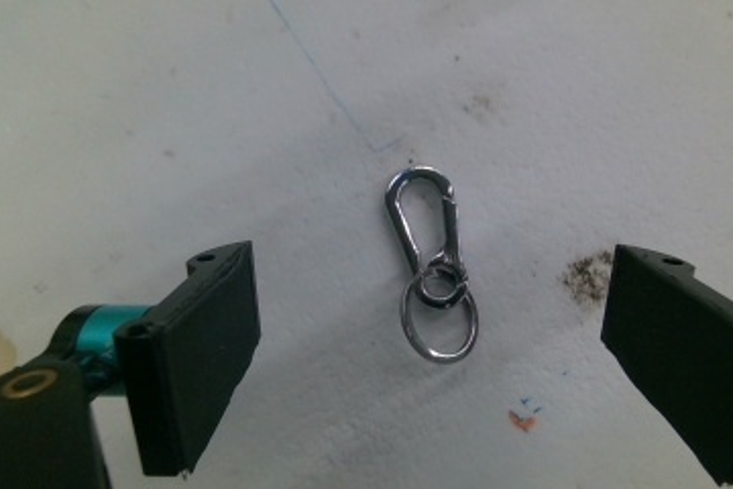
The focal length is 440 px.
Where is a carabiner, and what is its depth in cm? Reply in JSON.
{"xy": [448, 265], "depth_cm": 14.6}
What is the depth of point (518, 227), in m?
0.153
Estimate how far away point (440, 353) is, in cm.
14.6
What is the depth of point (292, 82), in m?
0.157
